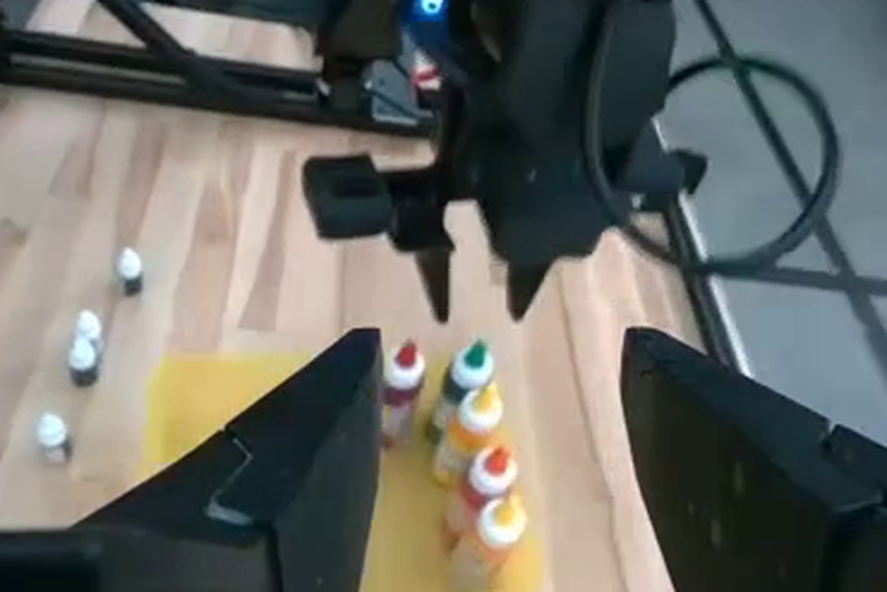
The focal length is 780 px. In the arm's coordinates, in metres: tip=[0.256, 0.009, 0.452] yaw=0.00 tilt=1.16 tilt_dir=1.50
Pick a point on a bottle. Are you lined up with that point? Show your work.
Bottle: pixel (478, 418)
Spot straight below the gripper: below the image
Offset right in the image ~ 0.074 m
Offset up in the image ~ 0.232 m
Image right, in the arm's axes = (cos(yaw), sin(yaw)) = (cos(0.00), sin(0.00)) = (1.000, 0.000)
Image up, in the arm's axes = (-sin(yaw), cos(yaw)) = (0.000, 1.000)
Move = offset right * image right + offset up * image up = 0.074 * (1.000, 0.000) + 0.232 * (0.000, 1.000) = (0.074, 0.232) m
Target = tip + move = (0.256, 0.009) + (0.074, 0.232) = (0.330, 0.241) m
Length of the move = sqrt(0.074**2 + 0.232**2) = 0.244 m
Lined up (within 0.02 m)? 0.244 >= 0.02, so no
